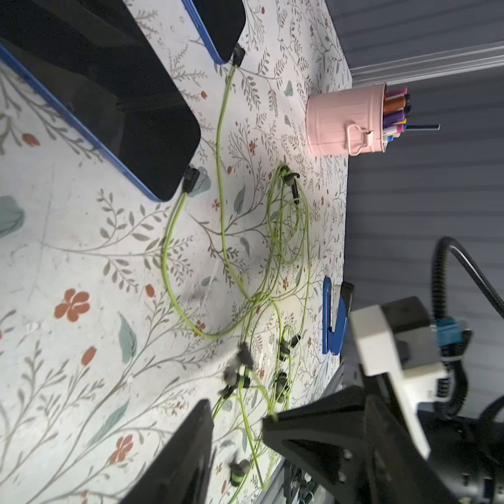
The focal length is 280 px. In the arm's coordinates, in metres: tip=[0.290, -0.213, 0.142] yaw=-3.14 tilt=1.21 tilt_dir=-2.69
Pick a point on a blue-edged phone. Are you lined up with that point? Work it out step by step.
Blue-edged phone: pixel (218, 37)
Going straight down, the gripper lands at: (59, 354)
Gap right in the picture ≈ 0.114 m
Gap up in the picture ≈ 0.209 m
Picture right, in the arm's axes = (cos(yaw), sin(yaw)) = (cos(-3.14), sin(-3.14)) = (-1.000, -0.002)
Picture up, in the arm's axes = (-sin(yaw), cos(yaw)) = (0.002, -1.000)
Move = gap right * picture right + gap up * picture up = 0.114 * (-1.000, -0.002) + 0.209 * (0.002, -1.000) = (-0.114, -0.209) m
New position = tip + move = (0.290, -0.213) + (-0.114, -0.209) = (0.176, -0.422) m
Distance to move = sqrt((-0.114)^2 + (-0.209)^2) = 0.238 m
Lined up (within 0.02 m)? 0.238 >= 0.02, so no
